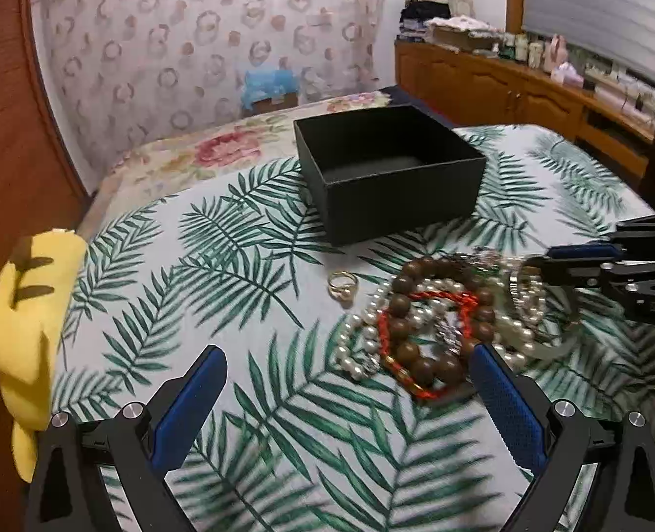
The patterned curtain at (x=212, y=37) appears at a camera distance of 54.6 inches.
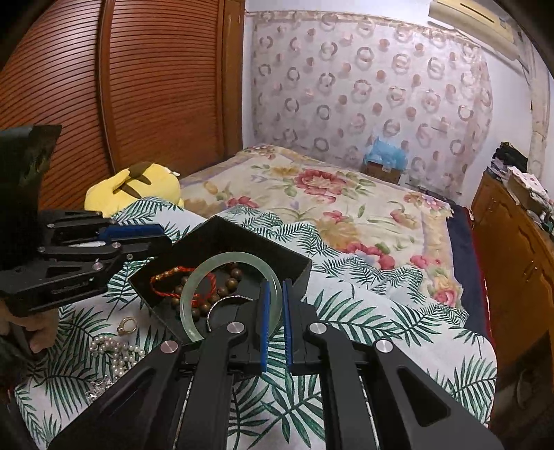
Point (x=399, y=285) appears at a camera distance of 18.2 inches.
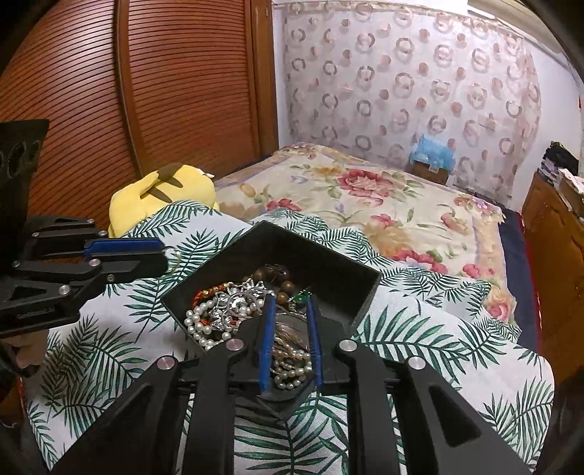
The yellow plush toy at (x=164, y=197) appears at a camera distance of 23.1 inches.
